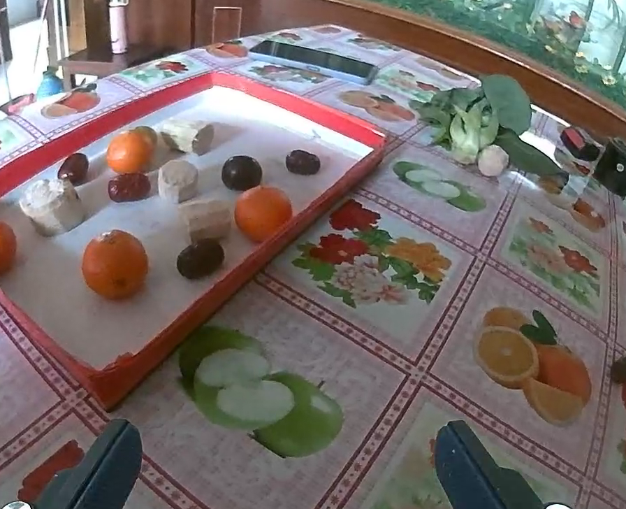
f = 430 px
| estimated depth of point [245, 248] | 259mm. |
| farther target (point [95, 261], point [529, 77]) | Point [529, 77]. |
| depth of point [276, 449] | 173mm. |
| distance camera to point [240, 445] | 171mm. |
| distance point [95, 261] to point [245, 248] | 92mm. |
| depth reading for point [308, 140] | 374mm. |
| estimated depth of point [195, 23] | 1382mm. |
